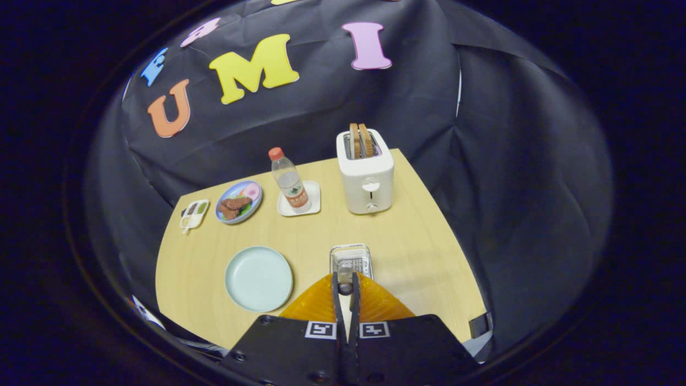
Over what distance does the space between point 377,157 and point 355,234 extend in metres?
0.220

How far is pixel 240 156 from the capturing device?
73.2 centimetres

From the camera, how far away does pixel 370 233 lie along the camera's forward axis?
0.431 m

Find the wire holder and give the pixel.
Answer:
[352, 259]

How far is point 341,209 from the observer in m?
0.501

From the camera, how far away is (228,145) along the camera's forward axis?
2.224 ft

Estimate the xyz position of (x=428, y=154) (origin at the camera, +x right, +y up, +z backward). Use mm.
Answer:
(444, 234, -837)

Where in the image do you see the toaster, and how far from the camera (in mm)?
[366,172], 365 mm

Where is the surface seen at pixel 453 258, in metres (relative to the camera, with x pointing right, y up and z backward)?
(0.258, -0.175, -0.330)

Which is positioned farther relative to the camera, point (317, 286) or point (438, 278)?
point (438, 278)

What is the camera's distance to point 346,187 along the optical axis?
407mm

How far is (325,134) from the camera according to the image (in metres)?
0.738

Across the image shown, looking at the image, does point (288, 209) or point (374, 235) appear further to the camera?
point (288, 209)

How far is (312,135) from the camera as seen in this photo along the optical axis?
73.4 cm

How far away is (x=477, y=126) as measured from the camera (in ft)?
1.723

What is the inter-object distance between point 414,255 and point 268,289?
1.179 ft

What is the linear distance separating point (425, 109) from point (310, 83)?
513mm

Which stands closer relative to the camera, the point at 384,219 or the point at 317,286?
the point at 317,286

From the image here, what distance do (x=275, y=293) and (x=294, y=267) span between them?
0.090m
